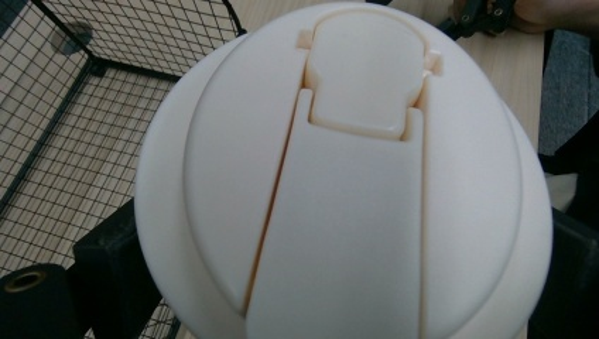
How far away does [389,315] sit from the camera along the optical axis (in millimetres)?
49

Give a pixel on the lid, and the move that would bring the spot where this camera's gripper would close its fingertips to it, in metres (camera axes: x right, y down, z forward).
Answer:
[353, 175], offset (0.000, -0.006, -0.058)

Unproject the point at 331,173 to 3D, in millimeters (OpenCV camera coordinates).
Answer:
(6, 1, 56)

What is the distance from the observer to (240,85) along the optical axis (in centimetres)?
6.5

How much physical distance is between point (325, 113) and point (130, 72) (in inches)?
13.83

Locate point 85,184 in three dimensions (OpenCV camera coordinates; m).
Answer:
(-0.211, 0.014, 0.300)

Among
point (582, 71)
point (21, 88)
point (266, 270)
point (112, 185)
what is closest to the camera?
point (266, 270)

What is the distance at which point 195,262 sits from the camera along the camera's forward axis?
0.187 ft

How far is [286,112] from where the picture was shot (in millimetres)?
62

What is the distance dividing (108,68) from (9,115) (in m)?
0.115

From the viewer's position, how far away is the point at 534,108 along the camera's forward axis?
0.977 feet

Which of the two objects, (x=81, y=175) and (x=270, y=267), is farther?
(x=81, y=175)

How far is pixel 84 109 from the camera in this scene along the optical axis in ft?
1.076

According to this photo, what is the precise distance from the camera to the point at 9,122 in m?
0.329

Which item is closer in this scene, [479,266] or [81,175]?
[479,266]

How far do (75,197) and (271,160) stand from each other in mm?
321

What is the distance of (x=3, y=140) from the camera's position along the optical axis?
322 millimetres

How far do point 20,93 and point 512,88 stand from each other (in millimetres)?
526
